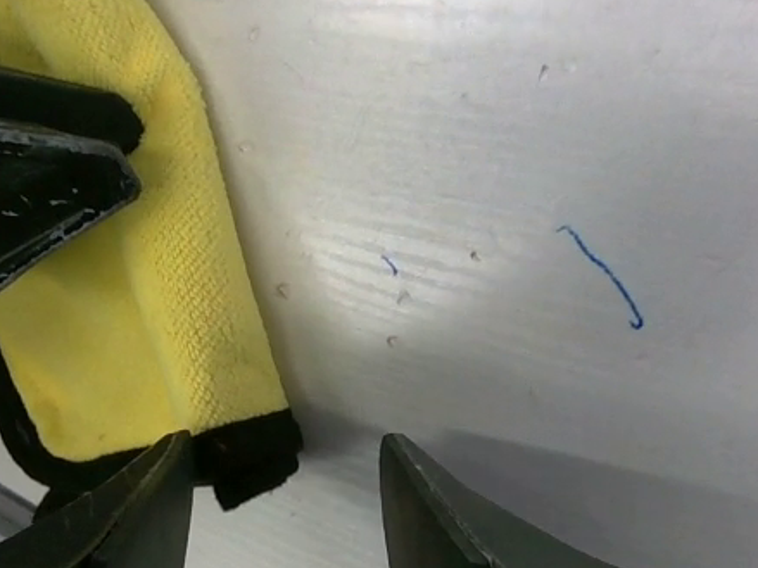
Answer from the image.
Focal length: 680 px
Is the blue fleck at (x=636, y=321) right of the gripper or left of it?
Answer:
right
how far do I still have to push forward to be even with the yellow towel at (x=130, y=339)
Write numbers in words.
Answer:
two inches
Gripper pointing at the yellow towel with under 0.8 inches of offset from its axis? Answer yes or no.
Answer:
no
